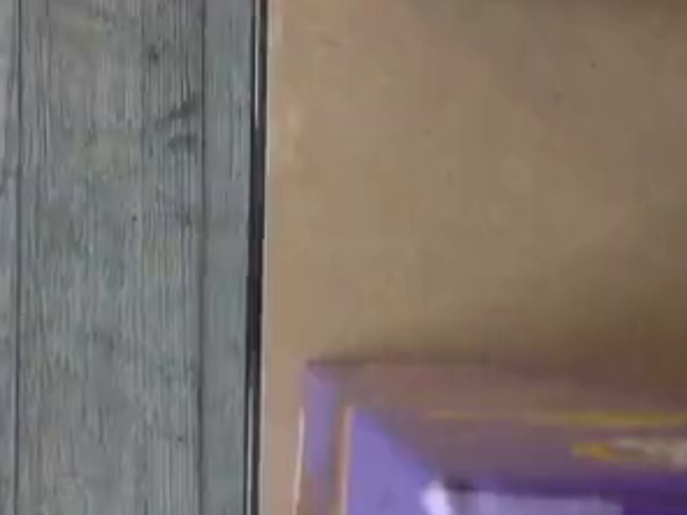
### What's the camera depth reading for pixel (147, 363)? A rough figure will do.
363 millimetres

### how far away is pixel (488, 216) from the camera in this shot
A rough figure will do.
299 millimetres

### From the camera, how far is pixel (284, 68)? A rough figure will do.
299 millimetres

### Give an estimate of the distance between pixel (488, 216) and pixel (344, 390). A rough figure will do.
106 millimetres

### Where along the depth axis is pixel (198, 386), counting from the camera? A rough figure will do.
363 millimetres

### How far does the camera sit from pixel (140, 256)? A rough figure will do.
363 millimetres

